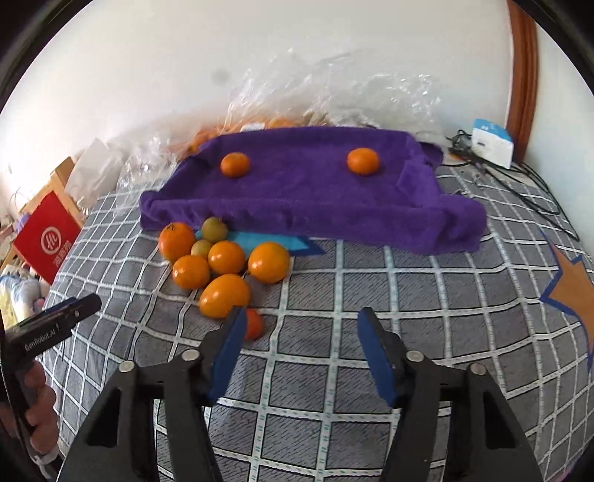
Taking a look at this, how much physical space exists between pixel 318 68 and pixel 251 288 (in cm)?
42.3

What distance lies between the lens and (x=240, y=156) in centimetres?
28.9

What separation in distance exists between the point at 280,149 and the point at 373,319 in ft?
1.063

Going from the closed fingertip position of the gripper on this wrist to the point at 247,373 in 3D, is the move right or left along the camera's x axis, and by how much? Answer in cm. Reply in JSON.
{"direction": "left", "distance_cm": 3.8}

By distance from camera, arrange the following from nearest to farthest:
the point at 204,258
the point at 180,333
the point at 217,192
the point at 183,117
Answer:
the point at 180,333 → the point at 204,258 → the point at 217,192 → the point at 183,117

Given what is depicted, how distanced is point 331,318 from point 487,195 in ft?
0.891

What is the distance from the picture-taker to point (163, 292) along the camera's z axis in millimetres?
190

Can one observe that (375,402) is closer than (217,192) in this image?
Yes

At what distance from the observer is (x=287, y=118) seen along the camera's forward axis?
0.387m

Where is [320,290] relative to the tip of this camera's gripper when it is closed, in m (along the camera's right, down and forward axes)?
(0.013, -0.007, 0.047)

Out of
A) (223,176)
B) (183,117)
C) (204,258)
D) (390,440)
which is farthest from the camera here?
(183,117)

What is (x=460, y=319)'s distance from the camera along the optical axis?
14.1 centimetres

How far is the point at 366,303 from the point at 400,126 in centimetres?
36.5

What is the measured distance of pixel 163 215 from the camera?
24.0 cm

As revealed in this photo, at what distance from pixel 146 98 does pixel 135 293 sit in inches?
21.81

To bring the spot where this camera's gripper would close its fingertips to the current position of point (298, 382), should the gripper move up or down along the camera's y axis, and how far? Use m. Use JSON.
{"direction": "down", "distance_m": 0.047}

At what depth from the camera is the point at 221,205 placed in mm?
214

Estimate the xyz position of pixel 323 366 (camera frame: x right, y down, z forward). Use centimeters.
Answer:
(1.4, 7.4, 13.7)

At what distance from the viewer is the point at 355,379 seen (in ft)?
0.418

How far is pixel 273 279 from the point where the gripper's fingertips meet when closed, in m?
0.057

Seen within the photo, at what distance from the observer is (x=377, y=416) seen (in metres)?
0.107

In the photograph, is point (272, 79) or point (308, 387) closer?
point (308, 387)

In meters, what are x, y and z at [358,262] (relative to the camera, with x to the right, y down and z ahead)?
(0.048, 0.008, 0.191)

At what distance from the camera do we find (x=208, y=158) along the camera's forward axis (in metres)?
0.323

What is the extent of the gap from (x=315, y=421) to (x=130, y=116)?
779 millimetres

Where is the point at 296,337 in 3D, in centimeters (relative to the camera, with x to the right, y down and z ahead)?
(-0.4, 5.9, 15.3)

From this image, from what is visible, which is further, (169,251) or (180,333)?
(169,251)
